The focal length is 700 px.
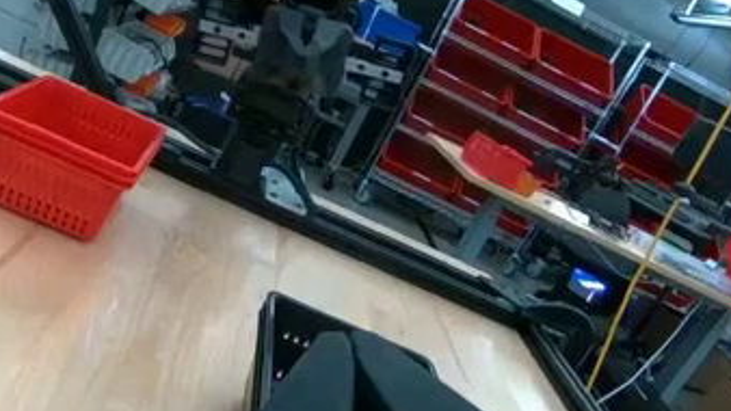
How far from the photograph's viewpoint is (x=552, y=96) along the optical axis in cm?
440.9

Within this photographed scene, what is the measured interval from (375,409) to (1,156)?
450 mm

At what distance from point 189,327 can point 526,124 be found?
13.394 ft

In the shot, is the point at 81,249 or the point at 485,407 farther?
the point at 485,407

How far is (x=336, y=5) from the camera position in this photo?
591 millimetres

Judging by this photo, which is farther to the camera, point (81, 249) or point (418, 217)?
point (418, 217)

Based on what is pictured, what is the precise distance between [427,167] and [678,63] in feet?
5.944

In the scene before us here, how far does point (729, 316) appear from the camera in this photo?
3171mm

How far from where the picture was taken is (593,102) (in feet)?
14.421

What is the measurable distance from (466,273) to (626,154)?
3723 mm

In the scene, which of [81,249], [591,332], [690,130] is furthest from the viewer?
[690,130]

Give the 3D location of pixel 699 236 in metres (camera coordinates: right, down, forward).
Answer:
(1.566, 0.156, 3.537)

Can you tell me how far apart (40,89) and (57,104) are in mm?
26

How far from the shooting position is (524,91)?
14.560 ft

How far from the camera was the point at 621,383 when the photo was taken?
3.110 m

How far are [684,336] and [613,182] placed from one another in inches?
29.65

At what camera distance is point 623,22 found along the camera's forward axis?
15.720ft

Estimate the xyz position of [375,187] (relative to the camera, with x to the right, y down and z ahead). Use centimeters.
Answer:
(4.1, -10.8, 436.8)

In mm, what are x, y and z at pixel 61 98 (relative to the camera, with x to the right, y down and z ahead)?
(-252, -89, 559)

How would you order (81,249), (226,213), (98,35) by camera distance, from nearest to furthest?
1. (81,249)
2. (226,213)
3. (98,35)

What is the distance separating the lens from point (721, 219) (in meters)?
3.615

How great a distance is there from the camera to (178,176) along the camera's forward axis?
0.719 m

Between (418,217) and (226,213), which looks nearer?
(226,213)
